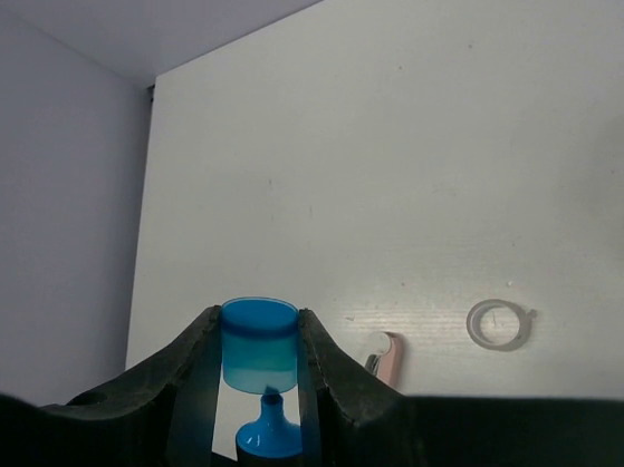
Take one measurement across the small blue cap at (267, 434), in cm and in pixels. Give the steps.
True size ≈ 2.2 cm
Endpoints: (264, 395), (270, 457)
Size in the image = √((270 − 264)² + (457 − 395)²) = 62 px
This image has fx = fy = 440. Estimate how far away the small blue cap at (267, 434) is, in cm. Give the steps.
Depth = focal length × true size ÷ size in the image = 440 × 2.2 ÷ 62 = 15.6 cm
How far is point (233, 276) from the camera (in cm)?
64.9
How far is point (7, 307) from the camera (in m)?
0.663
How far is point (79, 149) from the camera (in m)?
0.774
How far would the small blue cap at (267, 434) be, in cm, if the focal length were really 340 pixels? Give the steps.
Depth = focal length × true size ÷ size in the image = 340 × 2.2 ÷ 62 = 12.1 cm
